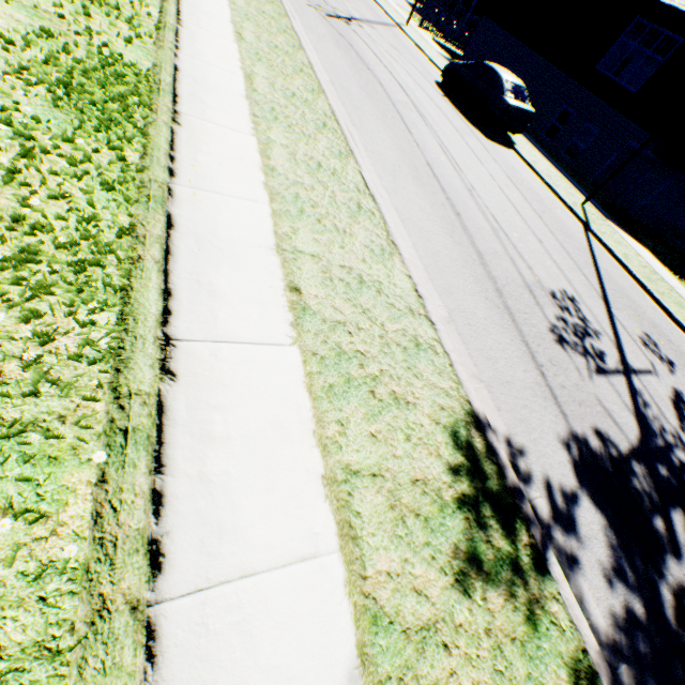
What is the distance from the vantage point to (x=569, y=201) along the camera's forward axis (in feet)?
39.3

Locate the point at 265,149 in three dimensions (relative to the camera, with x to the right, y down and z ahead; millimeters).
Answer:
(-1194, -3014, 5344)

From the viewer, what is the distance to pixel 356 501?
2691 millimetres

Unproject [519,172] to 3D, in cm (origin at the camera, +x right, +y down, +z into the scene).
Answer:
(615, -589, 1188)

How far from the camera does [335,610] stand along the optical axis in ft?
7.29

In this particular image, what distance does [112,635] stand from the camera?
176cm

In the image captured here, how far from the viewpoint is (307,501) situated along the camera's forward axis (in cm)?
255

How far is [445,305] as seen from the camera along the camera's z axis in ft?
16.6

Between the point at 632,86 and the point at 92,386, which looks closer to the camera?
the point at 92,386

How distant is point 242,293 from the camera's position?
3.46 m

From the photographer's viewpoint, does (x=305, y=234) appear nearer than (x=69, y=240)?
No

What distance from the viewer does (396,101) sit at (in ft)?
35.0

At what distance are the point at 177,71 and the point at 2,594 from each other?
23.1 feet

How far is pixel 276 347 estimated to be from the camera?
325 cm

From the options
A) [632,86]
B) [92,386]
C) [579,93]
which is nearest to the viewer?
[92,386]

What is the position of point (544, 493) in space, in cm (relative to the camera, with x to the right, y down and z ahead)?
(218, 164, 370)

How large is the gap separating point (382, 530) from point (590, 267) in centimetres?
945

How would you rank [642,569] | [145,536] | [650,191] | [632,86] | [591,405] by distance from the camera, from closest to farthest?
[145,536], [642,569], [591,405], [650,191], [632,86]

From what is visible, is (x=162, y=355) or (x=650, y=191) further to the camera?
(x=650, y=191)

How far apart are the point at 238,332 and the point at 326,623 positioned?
90.2 inches

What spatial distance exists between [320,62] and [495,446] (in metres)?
11.2

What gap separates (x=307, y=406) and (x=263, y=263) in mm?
1758

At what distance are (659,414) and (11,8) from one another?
11.8 meters
